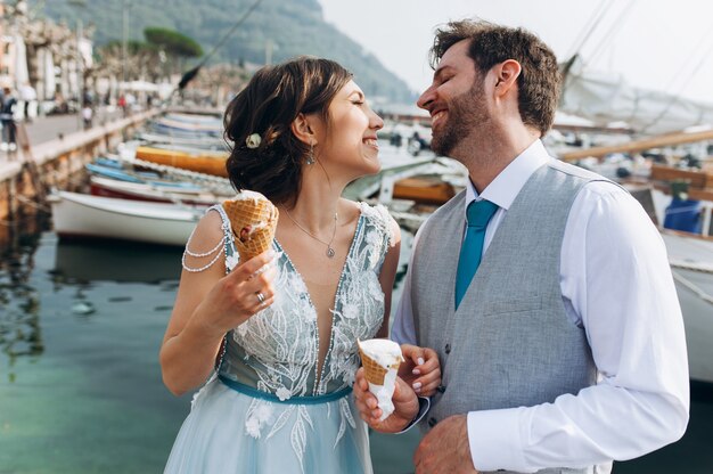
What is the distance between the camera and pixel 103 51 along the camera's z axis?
258 feet

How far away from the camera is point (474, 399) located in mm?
1601

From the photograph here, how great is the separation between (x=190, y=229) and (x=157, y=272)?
49.6 inches

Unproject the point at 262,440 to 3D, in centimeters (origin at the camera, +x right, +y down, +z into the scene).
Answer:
(-28, 60, 194)

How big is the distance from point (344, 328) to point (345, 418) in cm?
28

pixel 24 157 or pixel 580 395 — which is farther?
pixel 24 157

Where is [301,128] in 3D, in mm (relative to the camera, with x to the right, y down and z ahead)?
(-176, -347, 2119)

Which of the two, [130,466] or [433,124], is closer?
[433,124]

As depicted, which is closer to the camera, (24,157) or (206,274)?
(206,274)

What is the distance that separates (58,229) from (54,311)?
464cm

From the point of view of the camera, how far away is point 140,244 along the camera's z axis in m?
13.1

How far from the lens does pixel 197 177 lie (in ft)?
35.0

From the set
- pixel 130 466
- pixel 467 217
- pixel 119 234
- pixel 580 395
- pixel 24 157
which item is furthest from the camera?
pixel 24 157

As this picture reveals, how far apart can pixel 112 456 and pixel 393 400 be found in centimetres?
407

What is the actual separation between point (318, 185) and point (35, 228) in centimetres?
1426

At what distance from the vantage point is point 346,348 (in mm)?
2043

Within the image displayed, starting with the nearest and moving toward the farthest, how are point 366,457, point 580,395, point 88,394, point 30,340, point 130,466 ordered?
1. point 580,395
2. point 366,457
3. point 130,466
4. point 88,394
5. point 30,340

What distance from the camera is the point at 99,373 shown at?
269 inches

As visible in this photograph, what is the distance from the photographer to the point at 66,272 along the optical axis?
1141cm

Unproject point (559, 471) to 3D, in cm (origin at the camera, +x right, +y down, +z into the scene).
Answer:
(47, 54, 154)

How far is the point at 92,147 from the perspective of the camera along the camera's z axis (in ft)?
80.7

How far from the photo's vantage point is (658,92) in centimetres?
995

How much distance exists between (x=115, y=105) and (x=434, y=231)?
60.0 metres
